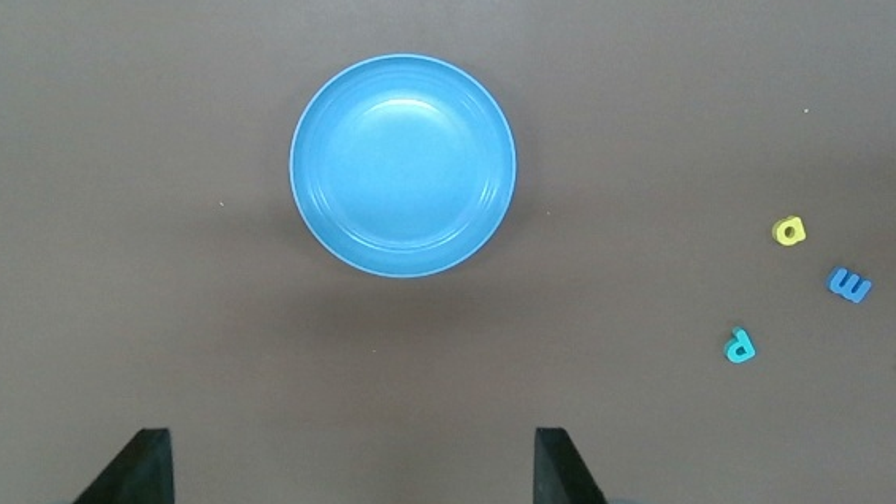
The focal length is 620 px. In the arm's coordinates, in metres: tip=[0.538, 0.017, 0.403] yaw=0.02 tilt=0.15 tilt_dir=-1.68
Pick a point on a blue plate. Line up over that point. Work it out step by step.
Blue plate: pixel (405, 146)
Spot straight below the gripper: (390, 173)
Error right in the image ≈ 0.012 m
Error up in the image ≈ 0.024 m
Image right, in the arm's axes = (cos(yaw), sin(yaw)) = (cos(0.02), sin(0.02)) = (1.000, 0.020)
Image up, in the arm's axes = (-sin(yaw), cos(yaw)) = (-0.020, 1.000)
Move = error right * image right + error up * image up = 0.012 * (1.000, 0.020) + 0.024 * (-0.020, 1.000) = (0.012, 0.024) m
Goal = tip + move = (0.538, 0.017) + (0.012, 0.024) = (0.550, 0.041) m
Distance to move = sqrt(0.012^2 + 0.024^2) = 0.027 m
Lined up to begin with (within 0.02 m)? 0.027 >= 0.02, so no
